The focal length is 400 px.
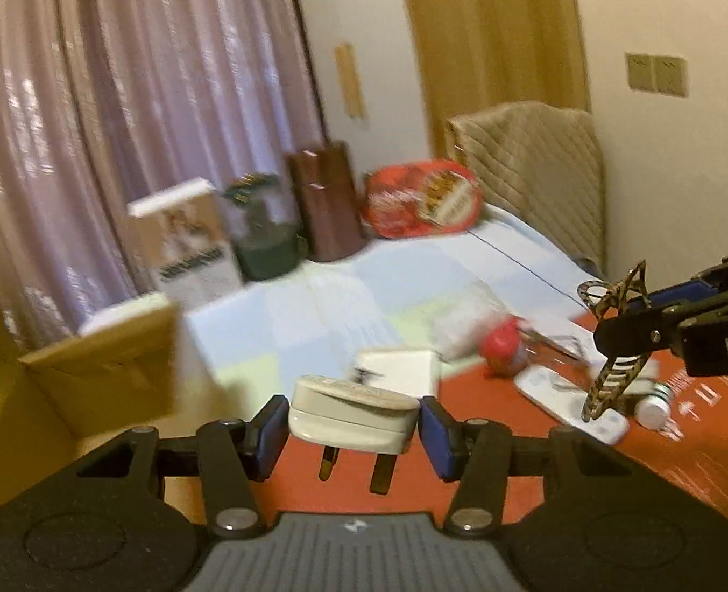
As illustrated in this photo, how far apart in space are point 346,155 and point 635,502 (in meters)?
0.642

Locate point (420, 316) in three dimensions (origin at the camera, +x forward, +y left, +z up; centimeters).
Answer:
(50.0, -7.1, -2.5)

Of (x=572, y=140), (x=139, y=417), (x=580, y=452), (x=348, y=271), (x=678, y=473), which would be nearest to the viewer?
(x=580, y=452)

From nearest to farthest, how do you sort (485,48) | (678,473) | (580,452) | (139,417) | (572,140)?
(580,452)
(678,473)
(139,417)
(485,48)
(572,140)

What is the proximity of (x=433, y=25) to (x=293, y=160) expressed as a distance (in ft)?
1.332

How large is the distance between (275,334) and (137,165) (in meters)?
1.130

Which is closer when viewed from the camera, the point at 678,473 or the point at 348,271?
the point at 678,473

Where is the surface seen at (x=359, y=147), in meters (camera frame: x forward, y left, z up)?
(1.156, 0.012, 0.449)

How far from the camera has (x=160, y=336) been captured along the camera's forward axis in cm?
36.5

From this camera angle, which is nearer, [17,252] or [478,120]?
[478,120]

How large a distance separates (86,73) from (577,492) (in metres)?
1.589

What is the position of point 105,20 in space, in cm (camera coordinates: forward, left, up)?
(94.8, 91.4, 99.2)

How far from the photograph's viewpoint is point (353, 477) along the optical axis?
1.025 feet

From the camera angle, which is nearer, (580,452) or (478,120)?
(580,452)

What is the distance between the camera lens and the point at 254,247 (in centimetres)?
62.4

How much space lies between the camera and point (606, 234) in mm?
963

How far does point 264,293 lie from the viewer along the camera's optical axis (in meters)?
0.626

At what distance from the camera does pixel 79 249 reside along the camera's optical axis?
1.296 meters

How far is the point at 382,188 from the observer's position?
0.686 m

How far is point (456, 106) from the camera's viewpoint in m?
0.741

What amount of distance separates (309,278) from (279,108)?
104.5 centimetres

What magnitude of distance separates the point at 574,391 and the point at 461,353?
0.421 feet

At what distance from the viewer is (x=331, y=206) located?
0.641m
